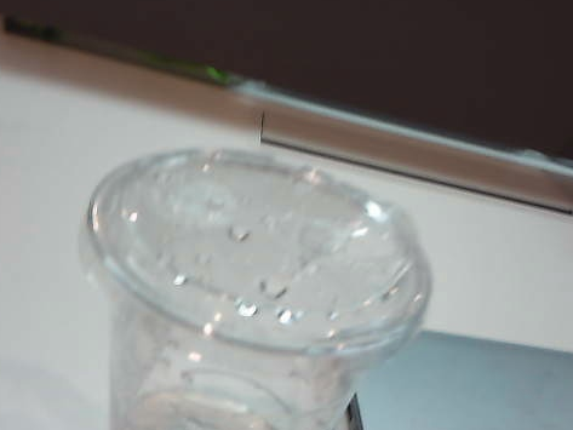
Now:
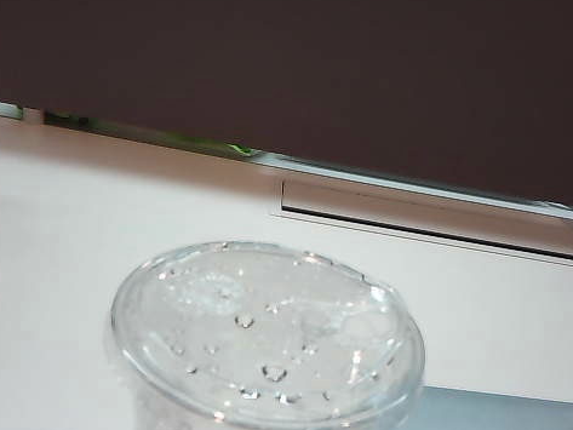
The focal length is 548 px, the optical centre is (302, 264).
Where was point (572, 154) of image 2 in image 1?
[559, 103]
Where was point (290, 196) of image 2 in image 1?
[269, 129]
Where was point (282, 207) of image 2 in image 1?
[262, 140]
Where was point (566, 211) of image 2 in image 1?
[546, 162]
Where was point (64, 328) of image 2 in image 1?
[28, 252]
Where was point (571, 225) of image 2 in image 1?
[549, 177]
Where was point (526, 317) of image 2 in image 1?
[504, 265]
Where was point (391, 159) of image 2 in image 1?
[377, 96]
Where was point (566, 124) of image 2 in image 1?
[556, 70]
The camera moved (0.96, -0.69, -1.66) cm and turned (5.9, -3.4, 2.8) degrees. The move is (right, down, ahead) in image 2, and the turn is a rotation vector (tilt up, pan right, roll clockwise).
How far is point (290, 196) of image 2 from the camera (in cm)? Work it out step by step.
Match in image 1: (269, 129)
Lens distortion: small
Corrected for the turn = (269, 129) rotated by (-5.9, 3.4, -2.8) degrees = (297, 189)
Shift in x = 297 - 290 = 7 px, too small to triangulate
Depth by eye ≈ 63.1 cm
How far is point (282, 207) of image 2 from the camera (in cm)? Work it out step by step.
Match in image 1: (262, 140)
Lens distortion: small
Corrected for the turn = (262, 140) rotated by (-5.9, 3.4, -2.8) degrees = (290, 200)
Shift in x = 290 - 282 = 8 px, too small to triangulate
Depth by eye ≈ 60.3 cm
